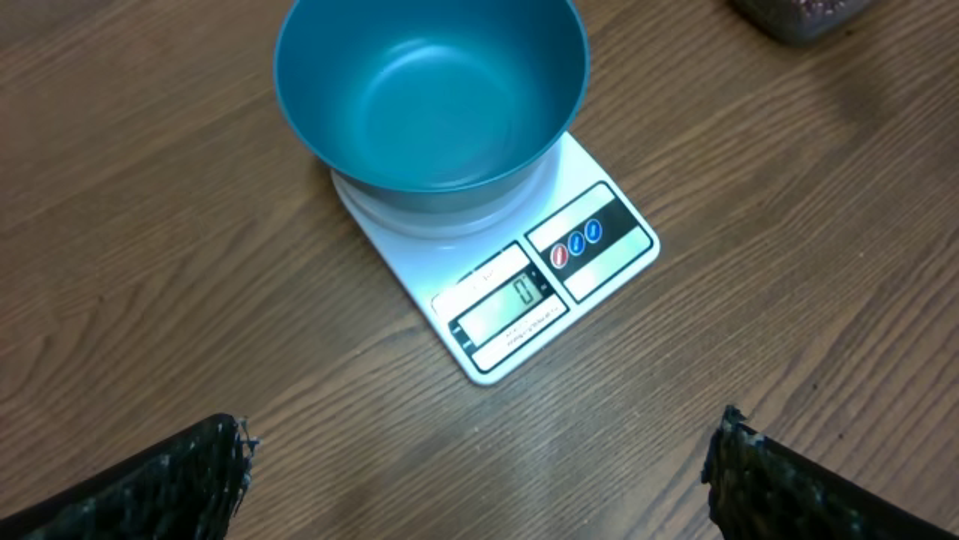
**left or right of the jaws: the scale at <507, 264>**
right

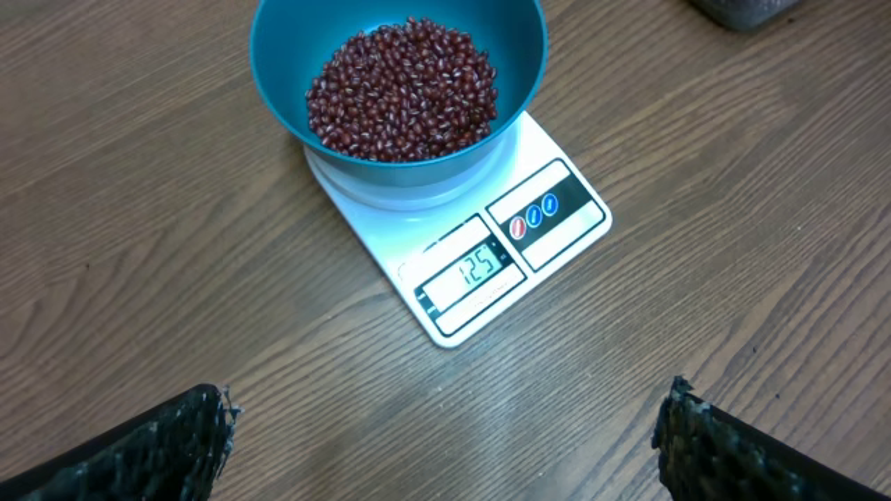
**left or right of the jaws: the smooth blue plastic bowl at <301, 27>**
left

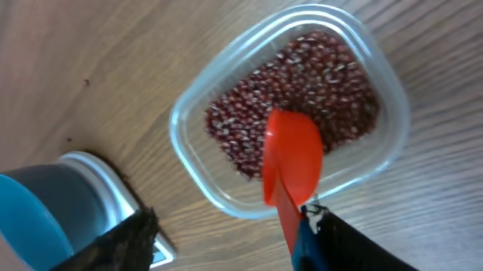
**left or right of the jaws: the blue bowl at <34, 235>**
left

